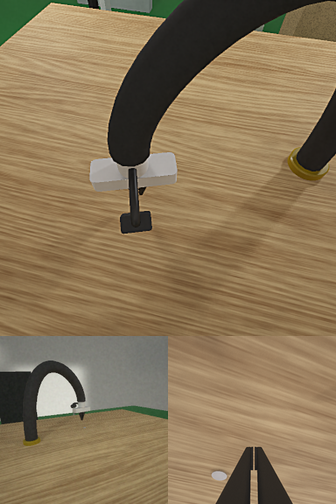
**Question:** Where along the depth axis is pixel (187,336), counting from the camera in mm? Use a full sentence.
**Answer:** The camera is separated from pixel (187,336) by 110 mm.

**Question:** So how far is the coin @ (219,475) from pixel (242,424) in mm? Use a full sentence.
**Answer:** Taking depth into account, the coin @ (219,475) and pixel (242,424) are 89 mm apart.

**Question:** What's the z-distance of the coin @ (219,475) from the camera in mm? Use a full sentence.
**Answer:** The coin @ (219,475) sits 204 mm from the camera.

**Question:** How far off is pixel (252,411) from whoever took this picture in mm? Use a full sentence.
**Answer:** The distance from the camera to pixel (252,411) is 146 mm.

**Question:** Quick one: pixel (242,424) nearer the lens than pixel (244,344)? Reply YES or NO.
**Answer:** NO

